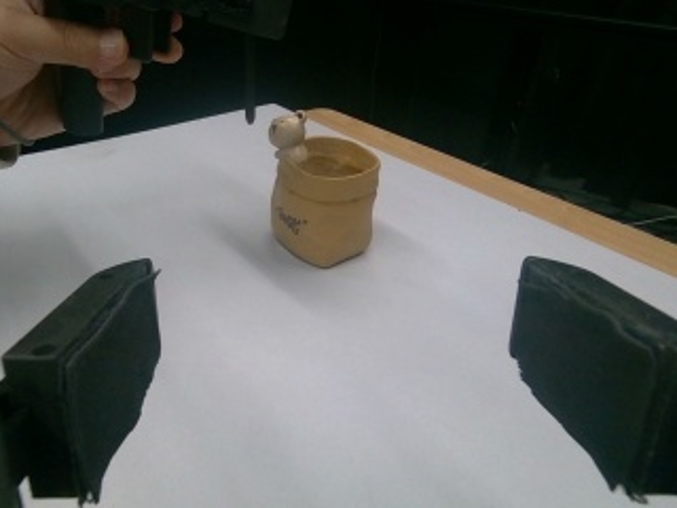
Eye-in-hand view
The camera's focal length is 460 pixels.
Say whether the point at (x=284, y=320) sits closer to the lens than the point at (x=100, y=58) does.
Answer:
No.
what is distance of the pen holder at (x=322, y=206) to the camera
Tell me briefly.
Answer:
Somewhere near 32 centimetres.
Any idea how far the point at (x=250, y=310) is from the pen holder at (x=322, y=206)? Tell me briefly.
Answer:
Straight line: 9 centimetres.
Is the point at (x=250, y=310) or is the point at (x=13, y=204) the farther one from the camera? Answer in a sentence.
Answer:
I'd go with the point at (x=13, y=204).
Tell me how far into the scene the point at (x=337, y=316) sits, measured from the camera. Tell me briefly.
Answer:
Looks like 31 centimetres.
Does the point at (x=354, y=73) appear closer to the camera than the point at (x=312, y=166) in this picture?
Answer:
No.
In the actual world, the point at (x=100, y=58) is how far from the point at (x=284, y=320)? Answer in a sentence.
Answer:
That's roughly 19 centimetres.
